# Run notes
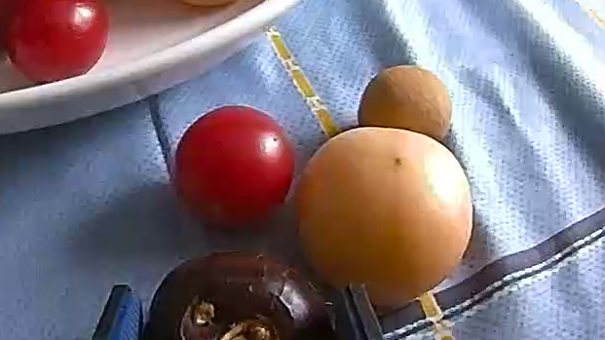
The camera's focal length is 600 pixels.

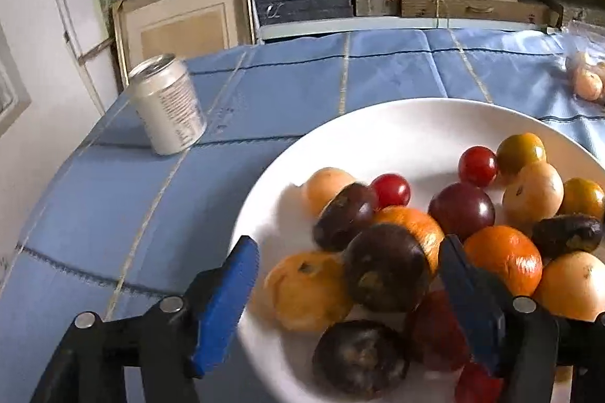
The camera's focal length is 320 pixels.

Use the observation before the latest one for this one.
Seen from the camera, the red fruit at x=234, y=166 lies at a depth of 14.5cm.
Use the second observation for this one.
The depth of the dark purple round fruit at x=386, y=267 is 12.6cm.
